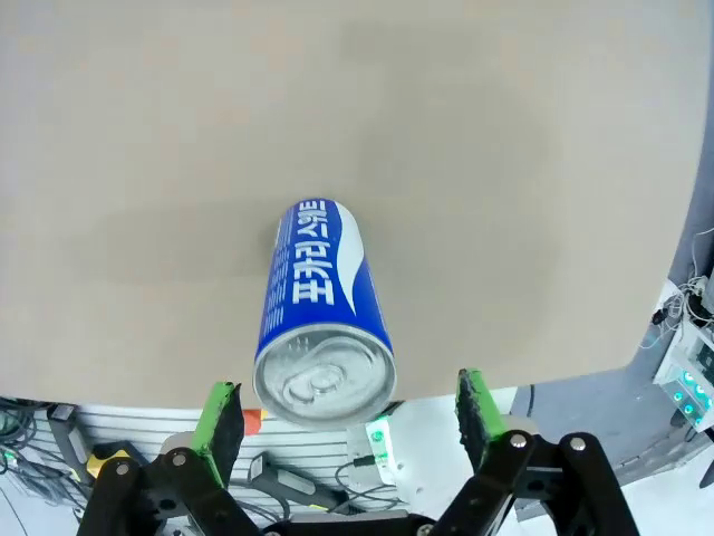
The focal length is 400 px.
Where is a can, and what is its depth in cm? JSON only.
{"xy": [324, 371], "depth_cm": 13.8}
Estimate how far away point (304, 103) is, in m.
0.21
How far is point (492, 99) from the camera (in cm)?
22.2
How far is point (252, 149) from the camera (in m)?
0.22
